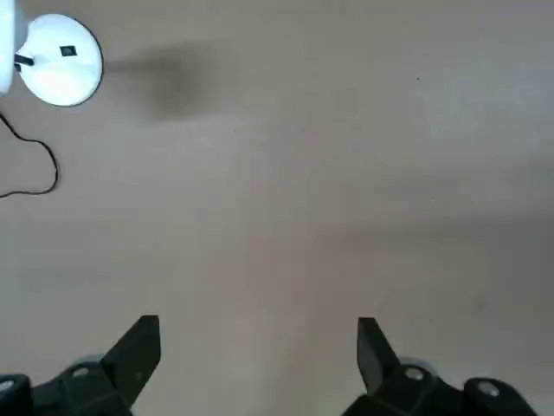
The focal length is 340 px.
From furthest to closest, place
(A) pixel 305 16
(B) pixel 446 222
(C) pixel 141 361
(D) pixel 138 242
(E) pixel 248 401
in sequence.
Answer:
1. (E) pixel 248 401
2. (D) pixel 138 242
3. (B) pixel 446 222
4. (A) pixel 305 16
5. (C) pixel 141 361

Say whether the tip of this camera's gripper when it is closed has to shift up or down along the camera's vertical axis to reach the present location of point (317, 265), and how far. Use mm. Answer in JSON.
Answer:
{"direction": "down", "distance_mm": 41}

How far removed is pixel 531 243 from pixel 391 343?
0.944 ft

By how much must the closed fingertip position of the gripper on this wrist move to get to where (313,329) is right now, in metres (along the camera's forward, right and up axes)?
(0.451, 0.072, -0.161)

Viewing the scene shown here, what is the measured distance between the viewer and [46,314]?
0.643 m

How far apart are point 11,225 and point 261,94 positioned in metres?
0.518

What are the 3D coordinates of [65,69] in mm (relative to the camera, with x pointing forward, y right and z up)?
(534, -342, 230)

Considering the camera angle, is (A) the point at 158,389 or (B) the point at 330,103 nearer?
(B) the point at 330,103

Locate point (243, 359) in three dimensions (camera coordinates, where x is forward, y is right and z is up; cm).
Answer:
(62.8, -6.5, -27.5)

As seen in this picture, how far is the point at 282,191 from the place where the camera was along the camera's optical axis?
0.566 metres

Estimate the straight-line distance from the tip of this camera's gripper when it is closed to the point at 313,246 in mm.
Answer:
429

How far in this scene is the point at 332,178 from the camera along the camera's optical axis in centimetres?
55.6

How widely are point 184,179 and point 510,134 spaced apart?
53.1cm

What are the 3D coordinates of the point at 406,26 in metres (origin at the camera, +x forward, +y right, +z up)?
(0.507, 0.195, 0.284)

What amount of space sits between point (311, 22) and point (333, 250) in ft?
1.204

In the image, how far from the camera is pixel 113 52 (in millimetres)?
543

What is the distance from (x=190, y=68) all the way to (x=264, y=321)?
0.452m

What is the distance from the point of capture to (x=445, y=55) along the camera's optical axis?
51.0 centimetres

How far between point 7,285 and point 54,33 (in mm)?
467

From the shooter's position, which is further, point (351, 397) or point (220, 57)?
point (351, 397)

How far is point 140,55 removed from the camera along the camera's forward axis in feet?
1.776

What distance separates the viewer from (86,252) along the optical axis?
613mm

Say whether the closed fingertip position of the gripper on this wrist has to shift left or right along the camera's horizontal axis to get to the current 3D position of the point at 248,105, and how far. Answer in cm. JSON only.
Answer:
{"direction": "left", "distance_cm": 4.1}

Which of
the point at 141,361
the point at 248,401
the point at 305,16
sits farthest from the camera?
the point at 248,401

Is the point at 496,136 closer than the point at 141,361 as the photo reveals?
No

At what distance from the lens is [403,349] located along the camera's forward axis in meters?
0.602

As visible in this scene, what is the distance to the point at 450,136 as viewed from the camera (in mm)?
530
